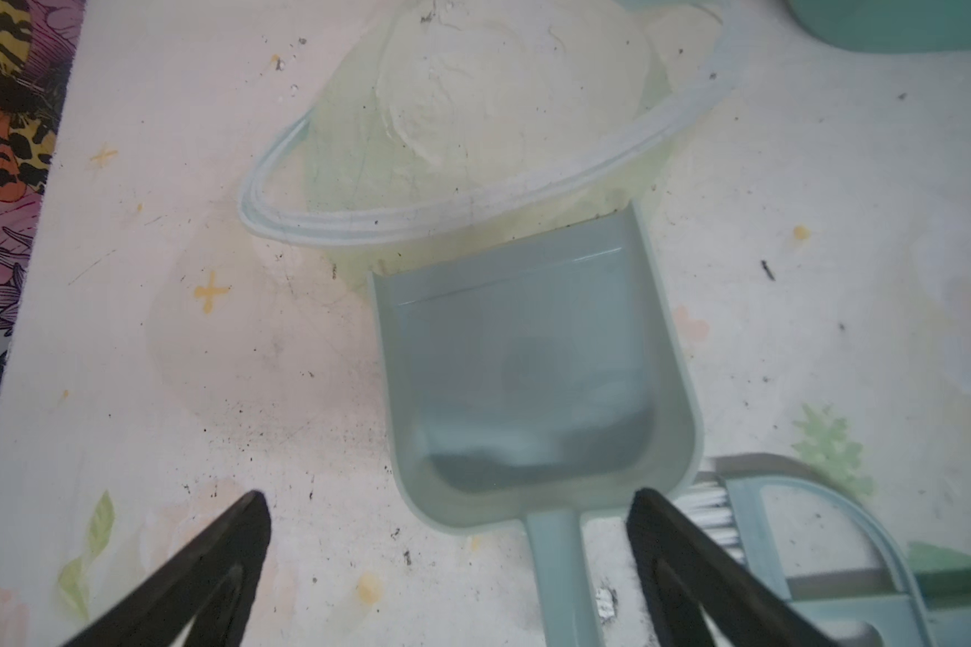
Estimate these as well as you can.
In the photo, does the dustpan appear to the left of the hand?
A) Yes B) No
B
